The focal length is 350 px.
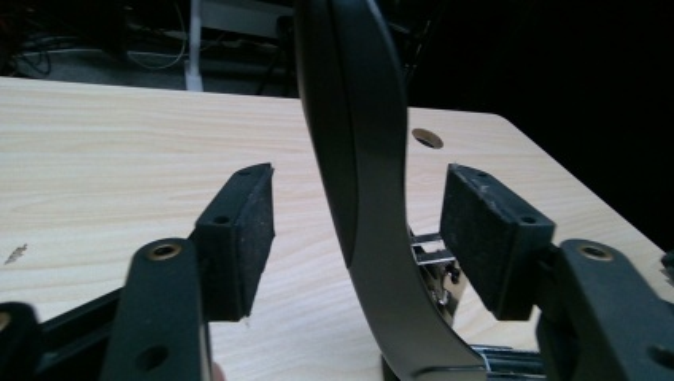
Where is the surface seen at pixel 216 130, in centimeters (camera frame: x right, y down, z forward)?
(-12.9, -6.4, 37.0)

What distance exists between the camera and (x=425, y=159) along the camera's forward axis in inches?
18.00

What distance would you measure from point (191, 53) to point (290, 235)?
1.446 metres

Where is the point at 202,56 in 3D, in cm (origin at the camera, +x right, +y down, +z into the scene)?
(-68.9, -69.1, 176.3)

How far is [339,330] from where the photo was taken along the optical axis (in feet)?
0.808

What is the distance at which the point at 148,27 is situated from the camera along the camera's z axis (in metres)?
1.699

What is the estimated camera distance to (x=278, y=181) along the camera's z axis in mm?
342

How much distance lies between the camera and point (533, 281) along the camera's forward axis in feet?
0.255

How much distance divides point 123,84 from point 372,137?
5.388 feet

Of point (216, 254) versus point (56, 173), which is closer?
point (216, 254)

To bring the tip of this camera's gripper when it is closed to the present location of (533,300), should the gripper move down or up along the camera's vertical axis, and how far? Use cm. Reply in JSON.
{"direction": "down", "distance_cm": 2.4}

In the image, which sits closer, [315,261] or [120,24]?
[315,261]

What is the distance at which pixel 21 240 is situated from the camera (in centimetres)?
22.6

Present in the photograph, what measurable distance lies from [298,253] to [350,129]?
0.222m

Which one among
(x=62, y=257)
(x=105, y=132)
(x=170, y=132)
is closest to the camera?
(x=62, y=257)

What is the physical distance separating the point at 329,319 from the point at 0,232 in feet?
0.745

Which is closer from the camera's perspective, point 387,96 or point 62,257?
point 387,96

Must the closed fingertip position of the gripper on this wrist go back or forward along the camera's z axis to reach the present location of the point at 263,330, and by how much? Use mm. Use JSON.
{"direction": "forward", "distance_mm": 119}

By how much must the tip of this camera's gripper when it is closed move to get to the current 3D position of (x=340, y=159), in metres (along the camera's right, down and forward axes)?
(-0.009, -0.009, -0.031)

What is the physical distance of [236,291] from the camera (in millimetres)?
77

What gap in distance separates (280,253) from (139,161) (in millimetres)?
154

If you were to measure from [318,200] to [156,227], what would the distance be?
14.3cm

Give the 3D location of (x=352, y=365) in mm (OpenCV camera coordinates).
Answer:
(10, 118, 231)

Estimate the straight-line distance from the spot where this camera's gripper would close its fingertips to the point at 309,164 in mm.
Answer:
269

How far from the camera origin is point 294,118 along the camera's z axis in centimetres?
43.5

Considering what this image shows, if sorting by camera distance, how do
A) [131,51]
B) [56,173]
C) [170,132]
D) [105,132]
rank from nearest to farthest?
[56,173] → [105,132] → [170,132] → [131,51]

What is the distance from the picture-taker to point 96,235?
0.243m
